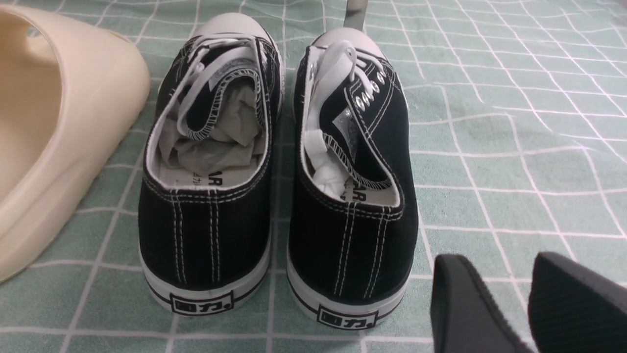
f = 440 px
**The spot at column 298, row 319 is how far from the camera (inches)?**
about 9.4 inches

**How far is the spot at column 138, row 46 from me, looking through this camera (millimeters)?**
about 420 millimeters

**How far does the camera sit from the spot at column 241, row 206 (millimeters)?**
about 202 millimeters

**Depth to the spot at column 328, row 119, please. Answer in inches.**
about 9.2 inches

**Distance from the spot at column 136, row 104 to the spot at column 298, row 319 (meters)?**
about 0.203 meters

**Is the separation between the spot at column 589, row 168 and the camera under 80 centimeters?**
yes

